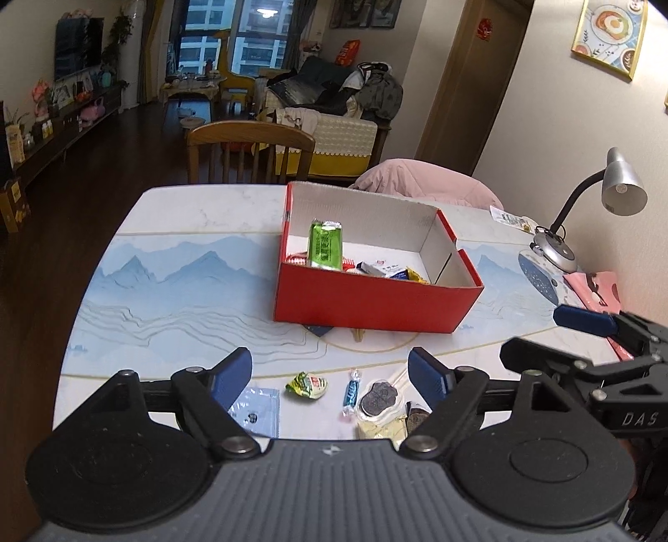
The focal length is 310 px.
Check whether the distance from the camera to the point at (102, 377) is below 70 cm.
Yes.
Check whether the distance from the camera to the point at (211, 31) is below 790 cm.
Yes.
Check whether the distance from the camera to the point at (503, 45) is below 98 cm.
No.
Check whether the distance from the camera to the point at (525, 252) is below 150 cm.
Yes.
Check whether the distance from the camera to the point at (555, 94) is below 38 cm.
No.
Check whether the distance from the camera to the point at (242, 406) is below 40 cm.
Yes.
